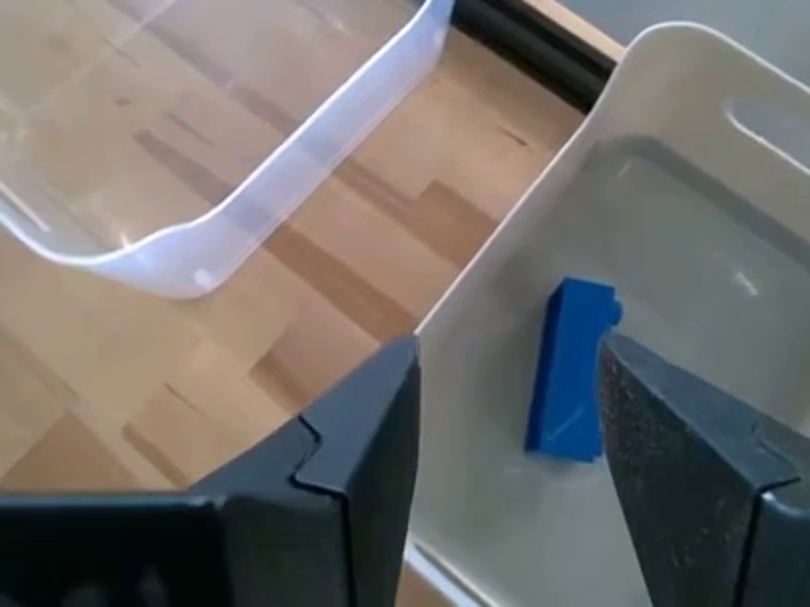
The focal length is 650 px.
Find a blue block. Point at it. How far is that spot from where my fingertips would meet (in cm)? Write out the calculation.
Where the fingertips would meet: at (516, 361), depth ≈ 10.9 cm
Blue block: at (586, 311), depth ≈ 23.7 cm
Forward = object depth − fingertip depth = 23.7 − 10.9 = 12.8 cm
Right of the fingertips ≈ 3.8 cm
Down from the fingertips ≈ 0.4 cm
Distance = √(forward² + right² + down²) = √(12.8² + 3.8² + 0.4²) = 13.4 cm
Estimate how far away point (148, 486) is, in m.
0.24
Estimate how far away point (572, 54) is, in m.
0.29
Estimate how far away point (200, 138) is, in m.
0.29
